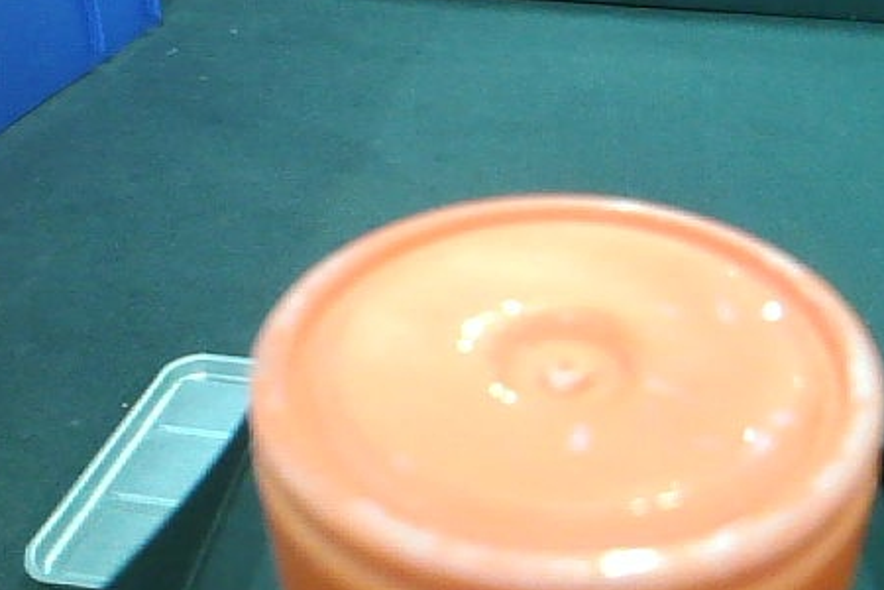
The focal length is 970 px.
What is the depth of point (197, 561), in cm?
8.8
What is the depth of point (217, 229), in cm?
64.3
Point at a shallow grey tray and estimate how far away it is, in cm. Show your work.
Position in the image: (185, 415)
Opposite edges: (57, 584), (232, 356)
Size in pixels = sqrt((232 - 57)**2 + (584 - 356)**2) = 287 px
Real size ~ 14.0 cm
Distance = focal length * real size / size in pixels = 970 * 14.0 / 287 = 47.3 cm
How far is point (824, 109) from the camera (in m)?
0.84
